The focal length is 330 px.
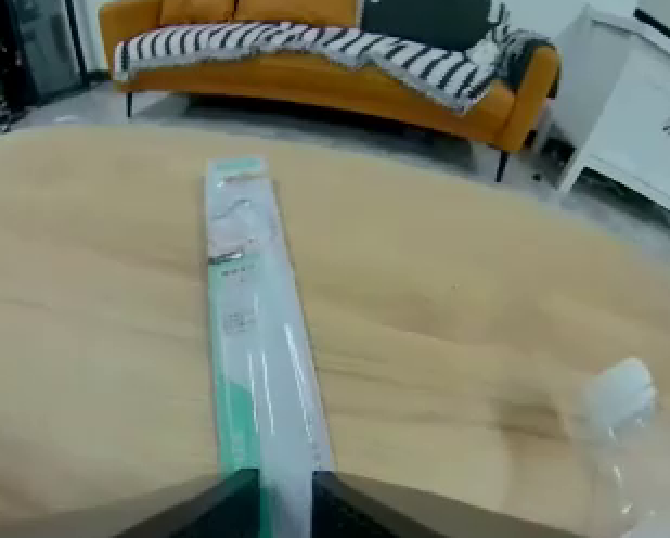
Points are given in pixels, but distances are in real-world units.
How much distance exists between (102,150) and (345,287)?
247 mm

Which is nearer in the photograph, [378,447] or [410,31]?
[378,447]

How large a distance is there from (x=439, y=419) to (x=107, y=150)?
0.314m

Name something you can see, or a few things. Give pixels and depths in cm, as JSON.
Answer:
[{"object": "toothbrush package", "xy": [259, 332], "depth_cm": 14.1}]

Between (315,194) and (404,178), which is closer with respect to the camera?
(315,194)

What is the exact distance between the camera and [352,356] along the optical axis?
14.1cm

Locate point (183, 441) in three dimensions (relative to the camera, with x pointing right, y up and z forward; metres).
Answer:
(-0.056, -0.064, 0.103)

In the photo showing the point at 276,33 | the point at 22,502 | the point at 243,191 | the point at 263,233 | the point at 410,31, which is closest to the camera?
the point at 22,502

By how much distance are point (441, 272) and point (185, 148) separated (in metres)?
0.218

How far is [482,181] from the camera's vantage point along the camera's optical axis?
4.222 feet

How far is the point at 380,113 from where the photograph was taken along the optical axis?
1.164 m

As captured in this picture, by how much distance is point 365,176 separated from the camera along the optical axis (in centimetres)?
24.8

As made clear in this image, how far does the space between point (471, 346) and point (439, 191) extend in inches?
5.37

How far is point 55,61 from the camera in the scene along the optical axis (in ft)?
4.776

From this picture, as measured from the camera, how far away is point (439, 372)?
14.2cm

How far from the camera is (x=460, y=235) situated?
216 mm

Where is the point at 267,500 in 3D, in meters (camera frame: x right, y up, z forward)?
(-0.022, -0.081, 0.097)

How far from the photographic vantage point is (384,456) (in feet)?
0.368
